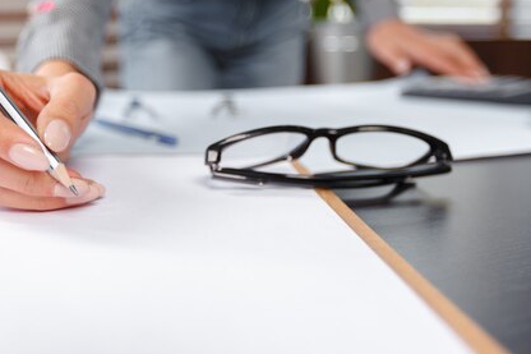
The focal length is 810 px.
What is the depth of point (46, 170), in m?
0.408
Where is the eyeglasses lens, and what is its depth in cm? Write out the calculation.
Position in the image: (381, 148)
Edges: (336, 147), (429, 150)
Size in the image = √((429 - 336)² + (150 - 147)²) = 93 px
Real size ≈ 6.1 cm
Depth = focal length · real size / size in the image = 810 · 6.1 / 93 = 53.1 cm
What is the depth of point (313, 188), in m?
0.449
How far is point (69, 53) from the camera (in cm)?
52.9
